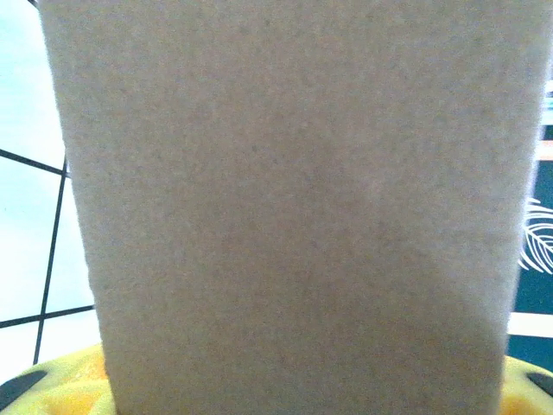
A string stretched from pixel (121, 296) to the cardboard @ (294, 208) would measure 33 millimetres.
The straight-line distance between pixel (335, 259) and pixel (273, 252) is 10 millimetres.
Pixel (165, 176) sits 52 millimetres from the camera.
The segment joining pixel (359, 16) and pixel (165, 176) has a length of 35 millimetres.
The range from the camera to pixel (42, 298) is 230 millimetres.
The range from the camera to the cardboard @ (294, 208) is 51 millimetres.
